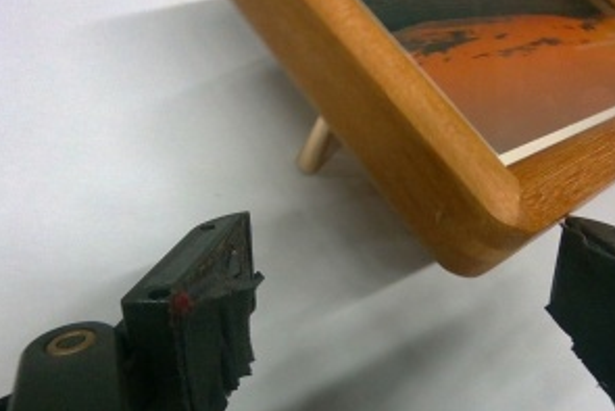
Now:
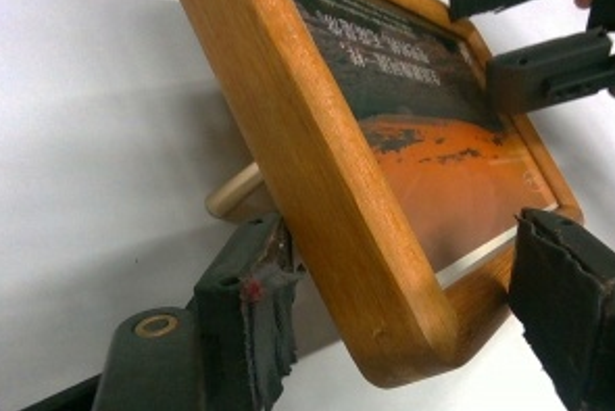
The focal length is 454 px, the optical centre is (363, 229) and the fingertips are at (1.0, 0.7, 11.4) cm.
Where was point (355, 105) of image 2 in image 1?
[387, 19]
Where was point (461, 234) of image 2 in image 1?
[537, 117]
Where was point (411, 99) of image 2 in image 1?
[461, 4]
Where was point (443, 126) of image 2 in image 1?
[504, 22]
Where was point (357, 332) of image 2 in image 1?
[424, 224]
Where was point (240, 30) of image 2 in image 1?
out of view
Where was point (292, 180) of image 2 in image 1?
[335, 99]
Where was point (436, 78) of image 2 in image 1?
out of view
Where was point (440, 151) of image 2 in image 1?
[503, 45]
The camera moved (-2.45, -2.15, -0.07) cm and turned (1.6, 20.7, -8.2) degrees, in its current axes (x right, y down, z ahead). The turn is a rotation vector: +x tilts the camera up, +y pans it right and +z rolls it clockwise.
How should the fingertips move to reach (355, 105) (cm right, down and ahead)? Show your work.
Same point in image 1: (387, 19)
Lens distortion: small
With the camera's turn undone = (387, 19) rotated by (-1.6, -20.7, 8.2) degrees = (250, 21)
Shift in x = 250 - 355 = -105 px
Pixels from centre = 250 - 363 = -113 px
Depth = (focal length · move right - pixels from centre · move ahead) / shift = (454 · (-2.45) - (-113) · (-0.07)) / (-105) = (-1112.3 - 7.91) / (-105) = -1120.21 / (-105) = 10.7 cm
Right of the camera = (x - centre x) · depth / focal length = (355 - 363) · 10.7 / 454 = -0.2 cm
Down from the camera = (y - centre y) · depth / focal length = (105 - 229) · 10.7 / 454 = -2.9 cm
Offset = (right, down, depth) - fingertips = (-0.2, -2.9, 10.7) - (1.0, 0.7, 11.4) = (-1.2, -3.6, -0.7) cm
Would the fingertips close on that exact spot? no
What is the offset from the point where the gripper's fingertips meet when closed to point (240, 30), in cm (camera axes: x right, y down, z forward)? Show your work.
Same point in image 1: out of view, so can't triangulate
Depth ≈ 8.5 cm
Right of the camera = (x - centre x) · depth / focal length = (240 - 363) · 8.5 / 454 = -2.3 cm
Down from the camera = (y - centre y) · depth / focal length = (30 - 229) · 8.5 / 454 = -3.7 cm
Offset = (right, down, depth) - fingertips = (-2.3, -3.7, 8.5) - (1.0, 0.7, 11.4) = (-3.3, -4.4, -2.9) cm
Would the fingertips close on that exact spot? no
